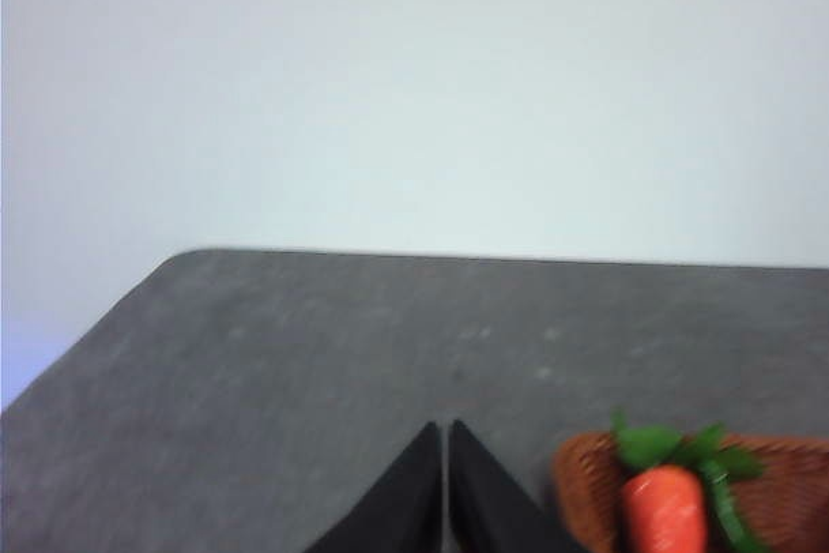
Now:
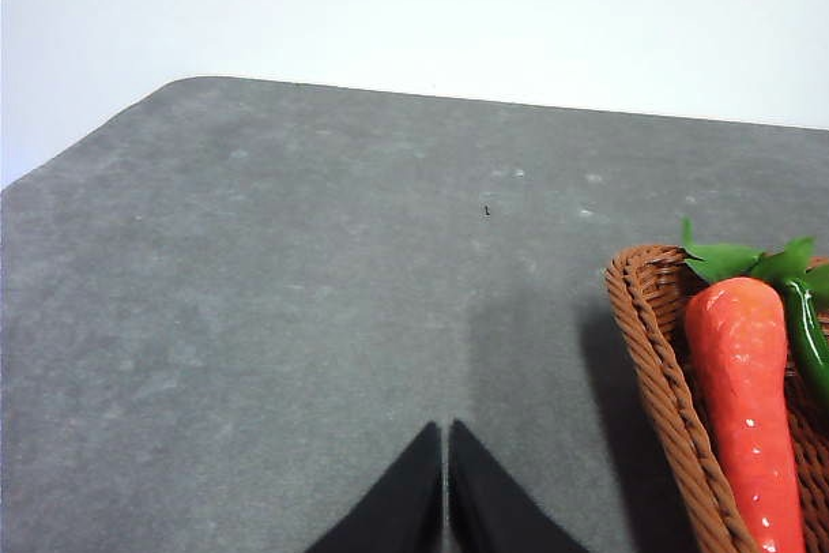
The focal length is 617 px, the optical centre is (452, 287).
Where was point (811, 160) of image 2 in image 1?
[743, 301]
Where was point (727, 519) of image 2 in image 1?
out of view
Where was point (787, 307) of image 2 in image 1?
[704, 488]
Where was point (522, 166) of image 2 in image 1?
[487, 326]
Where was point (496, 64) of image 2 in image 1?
[461, 227]
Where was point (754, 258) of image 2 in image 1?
[676, 442]
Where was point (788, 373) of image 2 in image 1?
[712, 542]
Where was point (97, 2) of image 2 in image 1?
[105, 191]
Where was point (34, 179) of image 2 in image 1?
[53, 374]
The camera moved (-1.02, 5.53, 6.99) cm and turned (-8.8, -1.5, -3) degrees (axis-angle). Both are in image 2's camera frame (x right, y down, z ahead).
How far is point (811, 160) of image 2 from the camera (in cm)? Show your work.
Match in image 1: (743, 301)
Lens distortion: small
Without the rotation = (743, 301) rotated by (8.8, 1.5, 3) degrees = (766, 221)
Shift in y = 221 - 160 = 61 px
Pixels from centre = 221 - 287 = -66 px
Depth = (focal length · move down - pixels from centre · move ahead) / shift = (617 · 5.53 - (-66) · 6.99) / 61 = (3412.01 - (-461.34)) / 61 = 3873.35 / 61 = 63.5 cm
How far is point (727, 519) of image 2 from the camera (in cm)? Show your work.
Match in image 1: out of view, so can't triangulate
Depth by eye ≈ 17.7 cm
